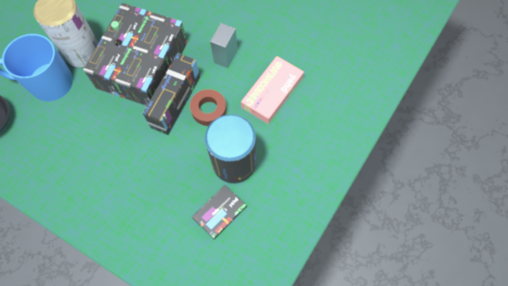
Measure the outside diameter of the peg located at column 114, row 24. 1.2 cm.
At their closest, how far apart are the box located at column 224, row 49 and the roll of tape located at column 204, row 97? 5.9 cm.
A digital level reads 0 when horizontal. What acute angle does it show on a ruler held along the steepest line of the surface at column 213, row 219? 0 degrees.
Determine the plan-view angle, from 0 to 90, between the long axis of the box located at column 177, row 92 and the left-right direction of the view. 66 degrees.
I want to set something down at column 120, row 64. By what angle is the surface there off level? 0 degrees.
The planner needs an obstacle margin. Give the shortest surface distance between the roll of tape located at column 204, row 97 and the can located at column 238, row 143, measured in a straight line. 4.2 cm.
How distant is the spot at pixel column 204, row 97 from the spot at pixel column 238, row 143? 16.8 cm.
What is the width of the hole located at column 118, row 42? 1.4 cm.
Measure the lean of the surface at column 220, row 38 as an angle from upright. 90 degrees.
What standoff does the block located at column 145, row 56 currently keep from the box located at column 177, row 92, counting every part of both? 1.2 cm.
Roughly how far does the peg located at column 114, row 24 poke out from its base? 0.7 cm.
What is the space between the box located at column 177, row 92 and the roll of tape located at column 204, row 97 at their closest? 1.2 cm.
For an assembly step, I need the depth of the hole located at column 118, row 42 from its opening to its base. 1.5 cm.
